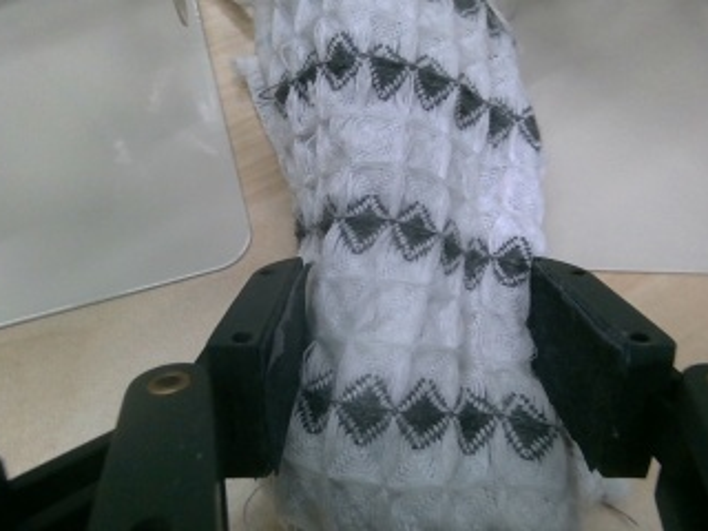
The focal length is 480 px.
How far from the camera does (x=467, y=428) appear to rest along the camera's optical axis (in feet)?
0.264

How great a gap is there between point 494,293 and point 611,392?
29mm

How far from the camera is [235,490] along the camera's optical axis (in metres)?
0.093

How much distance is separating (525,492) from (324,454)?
34mm

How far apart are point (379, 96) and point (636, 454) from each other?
76 millimetres

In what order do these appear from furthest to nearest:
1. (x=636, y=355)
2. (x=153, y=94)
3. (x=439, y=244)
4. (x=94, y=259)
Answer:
(x=153, y=94) > (x=94, y=259) > (x=439, y=244) > (x=636, y=355)

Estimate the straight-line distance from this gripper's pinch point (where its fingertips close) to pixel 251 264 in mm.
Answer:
44

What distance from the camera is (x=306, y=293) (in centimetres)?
9.0

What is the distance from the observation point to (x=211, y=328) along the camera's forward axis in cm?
12.1

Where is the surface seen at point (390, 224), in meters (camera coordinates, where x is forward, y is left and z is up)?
(0.088, -0.007, 0.008)

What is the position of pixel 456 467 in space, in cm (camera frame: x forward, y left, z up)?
(7.8, -1.7, -3.3)

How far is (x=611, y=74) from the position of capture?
6.07 inches

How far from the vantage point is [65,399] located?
0.375 feet

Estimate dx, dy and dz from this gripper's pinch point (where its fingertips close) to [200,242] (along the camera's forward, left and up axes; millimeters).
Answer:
(16, 54, 14)

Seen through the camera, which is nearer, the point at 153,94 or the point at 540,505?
the point at 540,505

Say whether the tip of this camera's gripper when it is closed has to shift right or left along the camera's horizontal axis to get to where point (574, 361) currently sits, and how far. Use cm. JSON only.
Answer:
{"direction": "right", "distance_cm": 2.3}

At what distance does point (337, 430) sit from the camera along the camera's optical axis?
0.259 ft

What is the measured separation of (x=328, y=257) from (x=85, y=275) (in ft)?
0.243

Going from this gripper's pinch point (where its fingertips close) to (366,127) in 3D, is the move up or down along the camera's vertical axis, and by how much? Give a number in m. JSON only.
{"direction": "up", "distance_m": 0.034}

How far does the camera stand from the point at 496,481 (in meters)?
0.079

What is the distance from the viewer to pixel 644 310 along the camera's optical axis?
12.5 cm

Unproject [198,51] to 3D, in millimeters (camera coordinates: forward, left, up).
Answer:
(153, 49, 68)

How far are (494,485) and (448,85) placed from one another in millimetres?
76

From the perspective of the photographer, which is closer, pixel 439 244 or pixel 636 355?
pixel 636 355

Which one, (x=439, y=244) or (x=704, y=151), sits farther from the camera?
(x=704, y=151)

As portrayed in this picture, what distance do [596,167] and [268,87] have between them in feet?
0.317

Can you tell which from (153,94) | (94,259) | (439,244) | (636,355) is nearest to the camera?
(636,355)
